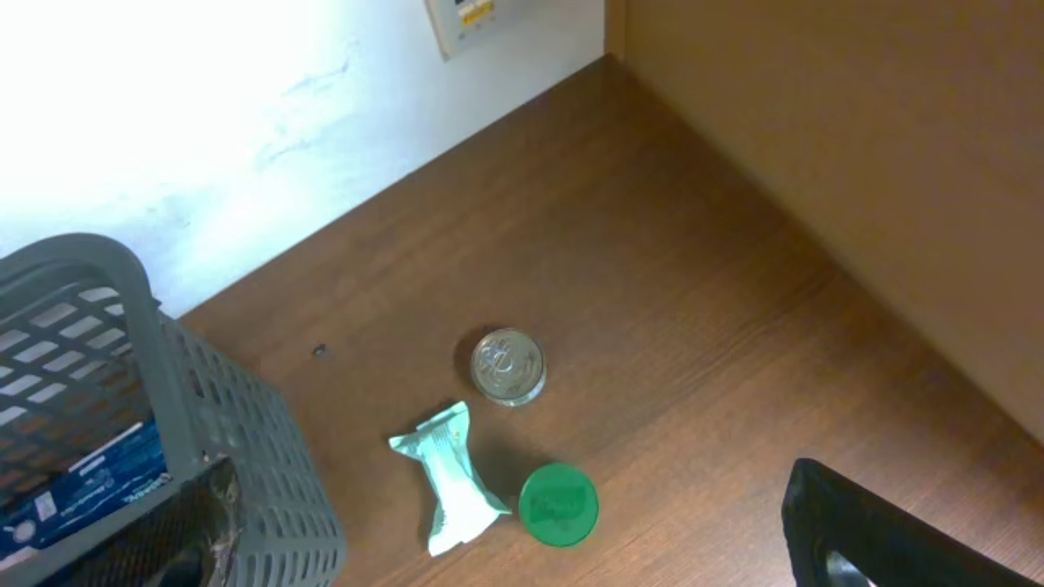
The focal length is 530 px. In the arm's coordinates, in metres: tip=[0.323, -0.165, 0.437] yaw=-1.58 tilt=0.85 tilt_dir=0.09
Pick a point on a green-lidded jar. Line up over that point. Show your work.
Green-lidded jar: at (560, 494)
Where the gripper would land: (568, 516)
Gap right in the image ≈ -0.006 m
Gap up in the image ≈ 0.017 m
Image right, in the arm's axes = (cos(yaw), sin(yaw)) = (cos(-1.58), sin(-1.58)) = (-0.009, -1.000)
Image up, in the arm's axes = (-sin(yaw), cos(yaw)) = (1.000, -0.009)
Move = gap right · image right + gap up · image up = -0.006 · (-0.009, -1.000) + 0.017 · (1.000, -0.009) = (0.017, 0.006) m
Goal = tip + move = (0.323, -0.165) + (0.017, 0.006) = (0.340, -0.159) m
Distance to move = √(0.017² + 0.006²) = 0.018 m
Lined up to begin with (within 0.02 m)? 0.018 < 0.02, so yes
